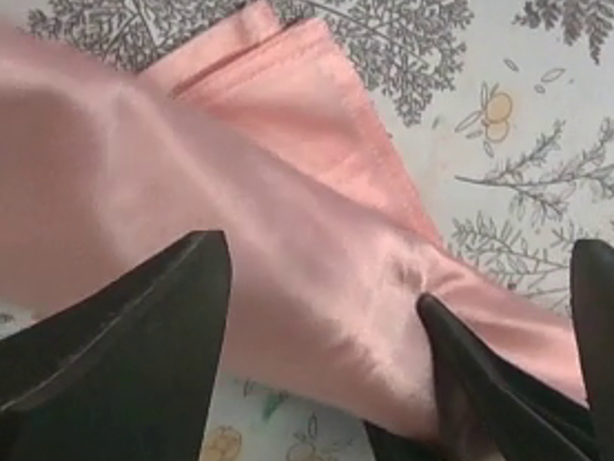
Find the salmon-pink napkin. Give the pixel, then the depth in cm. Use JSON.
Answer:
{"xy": [267, 209], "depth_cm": 21.7}

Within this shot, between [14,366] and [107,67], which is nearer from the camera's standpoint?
[14,366]

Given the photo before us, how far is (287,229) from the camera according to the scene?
0.723 feet

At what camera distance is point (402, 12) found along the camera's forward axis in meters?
0.234

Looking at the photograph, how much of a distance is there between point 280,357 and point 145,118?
0.244ft

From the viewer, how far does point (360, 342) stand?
0.236 meters

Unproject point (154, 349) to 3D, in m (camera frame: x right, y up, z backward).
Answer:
(-0.019, -0.015, -0.113)

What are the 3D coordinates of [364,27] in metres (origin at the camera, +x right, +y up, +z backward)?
(0.016, 0.055, -0.231)

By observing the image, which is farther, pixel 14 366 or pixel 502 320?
pixel 502 320

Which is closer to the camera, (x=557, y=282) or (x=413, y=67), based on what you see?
(x=413, y=67)

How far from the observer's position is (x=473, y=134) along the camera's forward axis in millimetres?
263

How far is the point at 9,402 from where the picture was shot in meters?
0.083

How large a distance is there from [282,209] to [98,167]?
1.91 inches

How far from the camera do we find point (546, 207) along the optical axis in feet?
0.957

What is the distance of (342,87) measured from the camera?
0.233 metres

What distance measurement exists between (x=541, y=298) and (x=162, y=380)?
219 mm

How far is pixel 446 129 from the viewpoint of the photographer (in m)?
0.258

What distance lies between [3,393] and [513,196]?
221 mm
